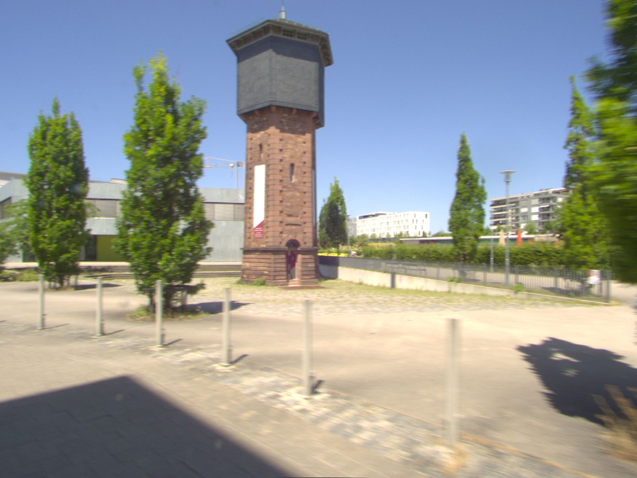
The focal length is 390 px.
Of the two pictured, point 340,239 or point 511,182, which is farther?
point 340,239

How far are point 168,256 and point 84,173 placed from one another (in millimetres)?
9831

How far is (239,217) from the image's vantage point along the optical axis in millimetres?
46618

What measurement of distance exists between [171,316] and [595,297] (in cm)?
1302

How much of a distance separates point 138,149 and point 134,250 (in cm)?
227

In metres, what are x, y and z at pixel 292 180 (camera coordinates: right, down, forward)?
(-2.15, -4.62, 32.14)

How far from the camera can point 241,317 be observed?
28.5 feet

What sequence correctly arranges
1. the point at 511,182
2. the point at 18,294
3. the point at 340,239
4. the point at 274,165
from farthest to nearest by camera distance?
1. the point at 340,239
2. the point at 274,165
3. the point at 511,182
4. the point at 18,294

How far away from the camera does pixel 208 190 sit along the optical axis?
4558 centimetres

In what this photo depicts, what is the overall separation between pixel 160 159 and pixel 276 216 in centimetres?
1949

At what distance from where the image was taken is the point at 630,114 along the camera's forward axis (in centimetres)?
274

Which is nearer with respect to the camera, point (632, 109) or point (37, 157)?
point (632, 109)

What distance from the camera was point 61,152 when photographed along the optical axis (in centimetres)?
1457

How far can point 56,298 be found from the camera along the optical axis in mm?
11663

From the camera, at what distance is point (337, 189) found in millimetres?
39092

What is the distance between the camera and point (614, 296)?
44.7ft

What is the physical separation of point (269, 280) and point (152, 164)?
19141 millimetres

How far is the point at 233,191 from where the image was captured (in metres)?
46.3

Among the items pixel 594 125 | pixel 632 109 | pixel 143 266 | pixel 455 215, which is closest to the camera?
pixel 632 109

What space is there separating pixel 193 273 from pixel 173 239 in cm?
97

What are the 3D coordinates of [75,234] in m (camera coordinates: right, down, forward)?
(-9.28, -0.15, 14.98)

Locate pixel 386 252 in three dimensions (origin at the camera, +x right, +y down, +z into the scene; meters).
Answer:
(10.42, 2.04, 59.52)
